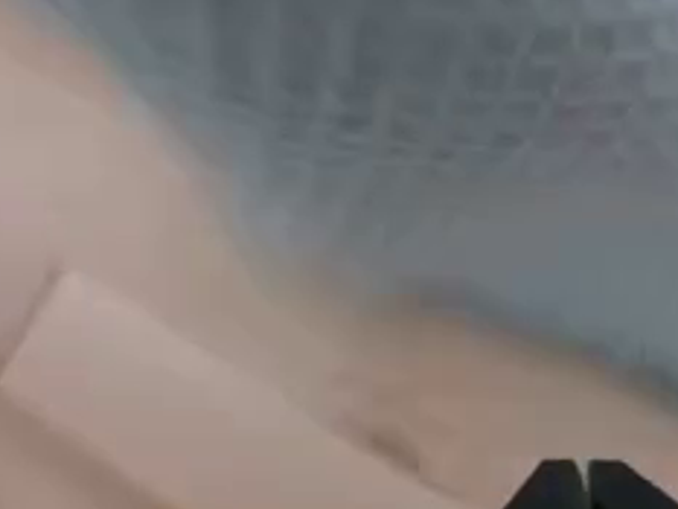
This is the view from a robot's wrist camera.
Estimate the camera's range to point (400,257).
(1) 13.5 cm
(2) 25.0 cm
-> (2)
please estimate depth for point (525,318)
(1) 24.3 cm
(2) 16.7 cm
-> (1)
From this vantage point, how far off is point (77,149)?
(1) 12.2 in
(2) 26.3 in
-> (1)
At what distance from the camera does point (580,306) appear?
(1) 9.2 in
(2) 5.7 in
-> (1)
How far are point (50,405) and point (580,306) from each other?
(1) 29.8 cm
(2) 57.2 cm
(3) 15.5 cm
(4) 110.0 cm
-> (3)
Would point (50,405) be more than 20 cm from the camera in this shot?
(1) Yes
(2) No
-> (1)
